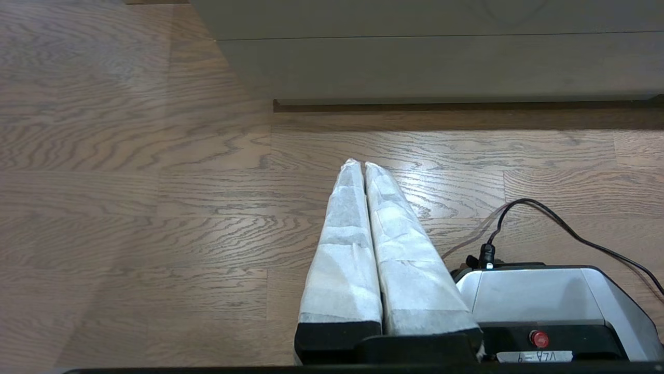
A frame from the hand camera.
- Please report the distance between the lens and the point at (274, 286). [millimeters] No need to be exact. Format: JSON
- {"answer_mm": 865}
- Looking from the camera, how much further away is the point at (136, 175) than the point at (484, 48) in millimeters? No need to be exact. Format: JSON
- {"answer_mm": 299}
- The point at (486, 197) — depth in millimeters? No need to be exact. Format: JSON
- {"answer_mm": 888}
